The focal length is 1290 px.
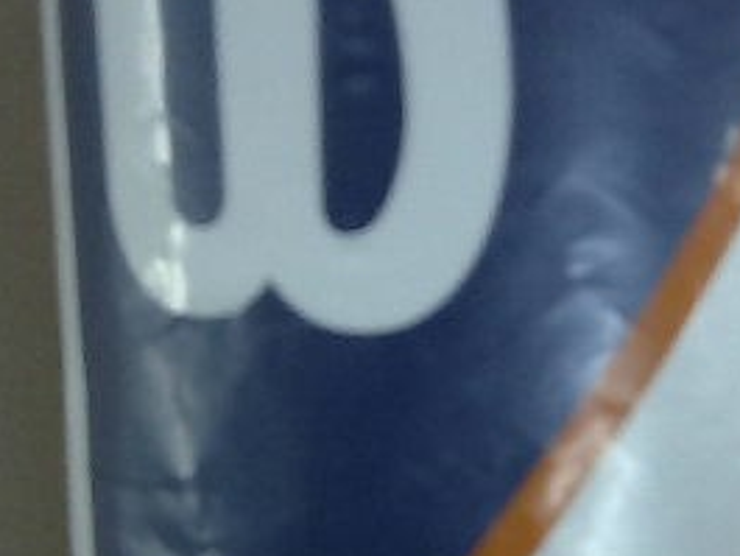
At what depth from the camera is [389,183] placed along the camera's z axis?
0.09 meters

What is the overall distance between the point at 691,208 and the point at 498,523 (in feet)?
0.09

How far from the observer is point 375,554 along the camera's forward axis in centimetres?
9.6

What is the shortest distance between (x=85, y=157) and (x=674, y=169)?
4.4 centimetres

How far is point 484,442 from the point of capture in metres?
0.10

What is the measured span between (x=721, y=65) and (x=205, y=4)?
3.7 centimetres

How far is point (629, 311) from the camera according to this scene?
0.10 meters

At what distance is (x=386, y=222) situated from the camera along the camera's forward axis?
9.3 cm

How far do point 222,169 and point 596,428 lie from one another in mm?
34

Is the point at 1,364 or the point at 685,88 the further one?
the point at 1,364

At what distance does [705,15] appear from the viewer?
94mm

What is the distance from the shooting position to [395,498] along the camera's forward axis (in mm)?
95

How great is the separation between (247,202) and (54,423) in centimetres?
8.1

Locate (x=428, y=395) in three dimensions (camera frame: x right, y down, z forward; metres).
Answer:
(0.004, 0.009, 0.094)

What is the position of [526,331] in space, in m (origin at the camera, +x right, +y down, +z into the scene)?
(0.011, 0.004, 0.094)

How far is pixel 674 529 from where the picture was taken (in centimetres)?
9.9

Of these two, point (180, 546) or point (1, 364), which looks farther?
point (1, 364)

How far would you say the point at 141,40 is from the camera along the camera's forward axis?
0.315 feet

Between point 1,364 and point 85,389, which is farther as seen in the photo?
point 1,364

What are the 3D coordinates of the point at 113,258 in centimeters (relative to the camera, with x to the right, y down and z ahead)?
(-2.0, -0.1, 9.9)

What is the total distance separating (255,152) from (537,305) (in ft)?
0.08
